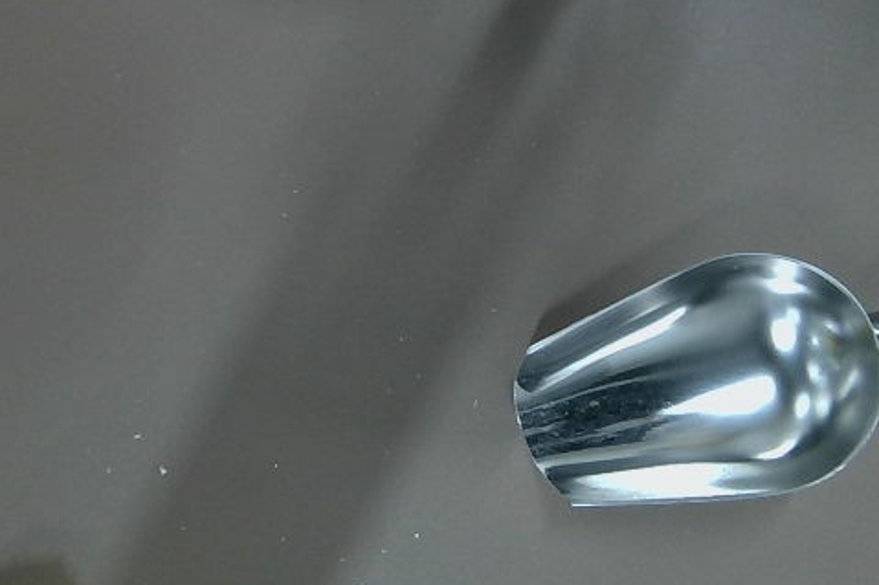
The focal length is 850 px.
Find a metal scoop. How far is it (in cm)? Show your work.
Location: (729, 380)
Opposite edges: (780, 257), (795, 489)
Apparent size = √((795 − 780)² + (489 − 257)²) = 232 px
Physical size ≈ 9.3 cm
Distance from the camera = focal length × physical size / apparent size = 850 × 9.3 / 232 = 34.1 cm
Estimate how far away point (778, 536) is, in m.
0.372
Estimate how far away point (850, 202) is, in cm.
38.1
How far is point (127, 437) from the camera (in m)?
0.382
